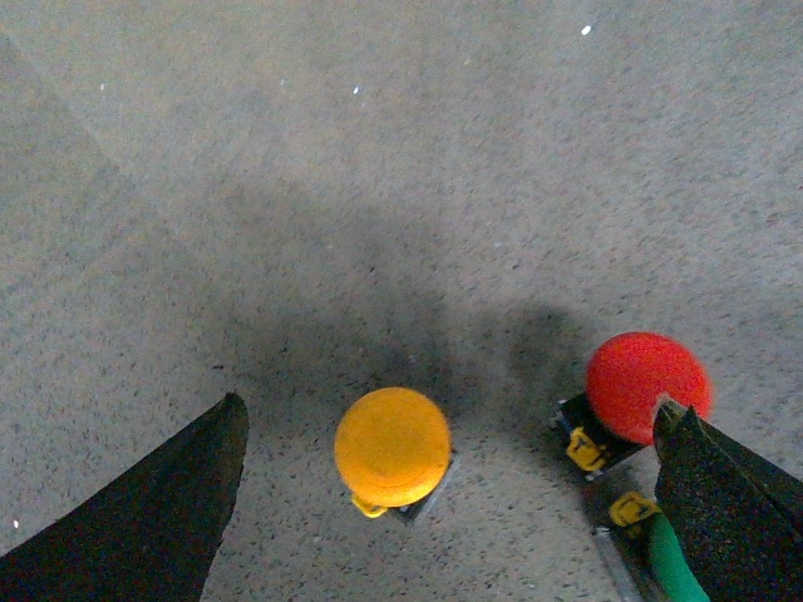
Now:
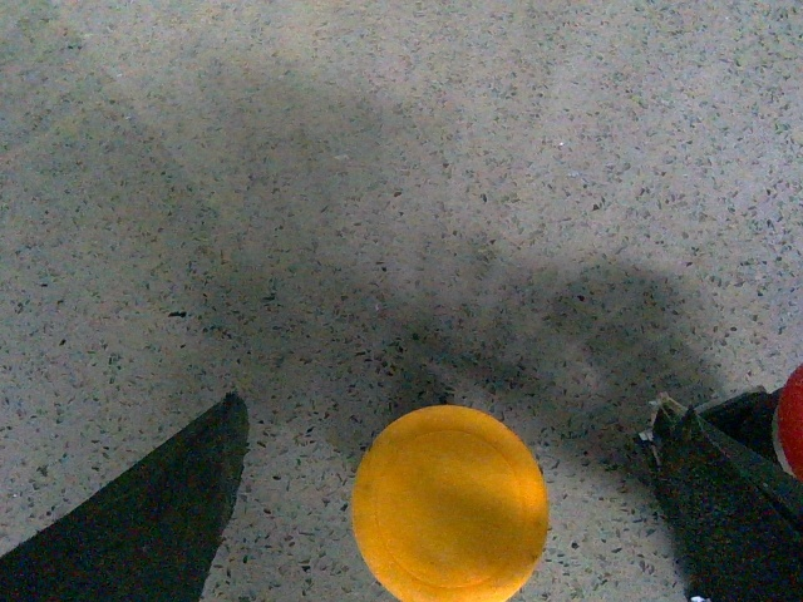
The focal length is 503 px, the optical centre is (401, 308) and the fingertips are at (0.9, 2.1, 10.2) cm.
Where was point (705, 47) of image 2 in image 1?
[587, 148]
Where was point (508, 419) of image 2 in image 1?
[458, 421]
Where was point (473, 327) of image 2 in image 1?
[430, 359]
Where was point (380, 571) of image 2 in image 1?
[352, 481]
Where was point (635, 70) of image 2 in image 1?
[539, 168]
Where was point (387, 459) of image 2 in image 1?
[353, 421]
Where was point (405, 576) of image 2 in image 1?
[366, 482]
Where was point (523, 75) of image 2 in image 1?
[459, 178]
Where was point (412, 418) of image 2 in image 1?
[369, 397]
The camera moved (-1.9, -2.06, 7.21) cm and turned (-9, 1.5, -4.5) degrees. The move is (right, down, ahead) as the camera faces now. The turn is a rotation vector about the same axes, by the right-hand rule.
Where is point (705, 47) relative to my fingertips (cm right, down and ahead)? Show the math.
In image 1: (587, 148)
Lens distortion: small
With the camera's turn undone = (587, 148) rotated by (9, -1.5, 4.5) degrees = (599, 74)
Shift in x = 599 - 705 = -106 px
Pixels from centre = 599 - 401 = 198 px
Depth = (focal length * move right - pixels from centre * move ahead) / shift = (503 * (-1.9) - 198 * 7.21) / (-106) = (-955.7 - 1427.58) / (-106) = -2383.28 / (-106) = 22.5 cm
Right of the camera ≈ 13.8 cm
Down from the camera ≈ -11.9 cm
Offset = (right, down, depth) - fingertips = (13.8, -11.9, 22.5) - (0.9, 2.1, 10.2) = (12.9, -14.0, 12.3) cm
Between the fingers? no
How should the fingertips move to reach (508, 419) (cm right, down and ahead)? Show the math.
In image 1: (458, 421)
Lens distortion: small
With the camera's turn undone = (458, 421) rotated by (9, -1.5, 4.5) degrees = (438, 344)
Shift in y = 344 - 419 = -75 px
Pixels from centre = 344 - 308 = 36 px
Depth = (focal length * move down - pixels from centre * move ahead) / shift = (503 * (-2.06) - 36 * 7.21) / (-75) = (-1036.18 - 259.56) / (-75) = -1295.74 / (-75) = 17.3 cm
Right of the camera = (x - centre x) * depth / focal length = (508 - 401) * 17.3 / 503 = 3.7 cm
Down from the camera = (y - centre y) * depth / focal length = (419 - 308) * 17.3 / 503 = 3.8 cm
Offset = (right, down, depth) - fingertips = (3.7, 3.8, 17.3) - (0.9, 2.1, 10.2) = (2.8, 1.7, 7.1) cm
Between the fingers? no
